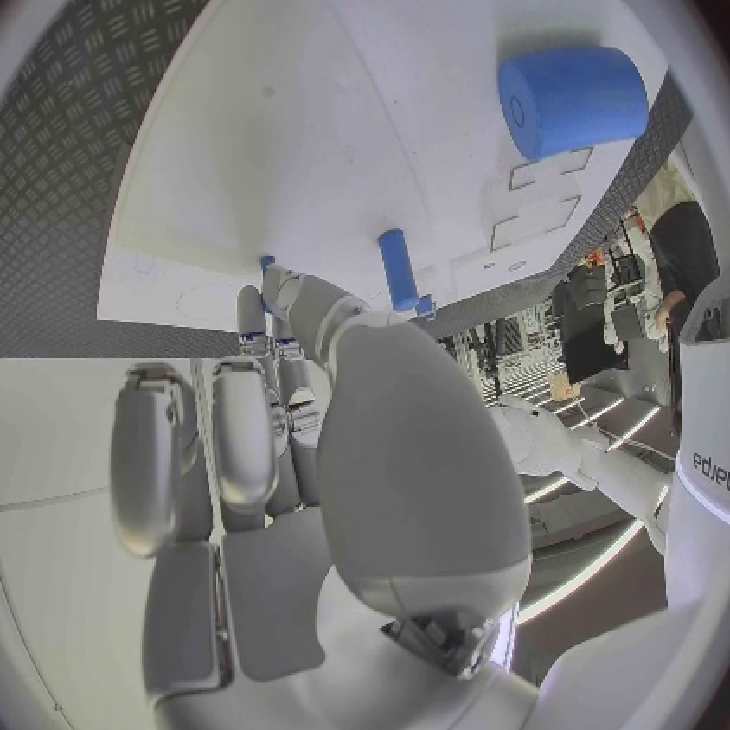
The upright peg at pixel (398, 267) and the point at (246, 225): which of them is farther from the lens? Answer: the upright peg at pixel (398, 267)
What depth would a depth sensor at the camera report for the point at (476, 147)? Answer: 9.2 cm
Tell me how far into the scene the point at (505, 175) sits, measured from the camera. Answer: 10.4 cm
